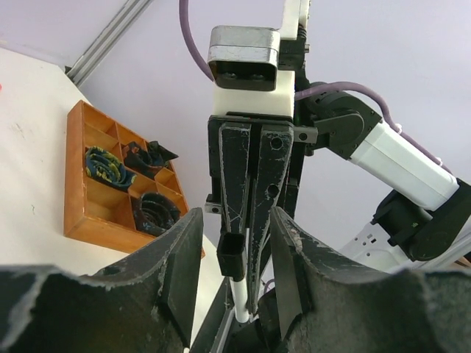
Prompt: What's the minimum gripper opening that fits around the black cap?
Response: 1.2 cm.

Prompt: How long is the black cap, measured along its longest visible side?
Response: 2.2 cm.

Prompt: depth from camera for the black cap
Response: 13.8 cm.

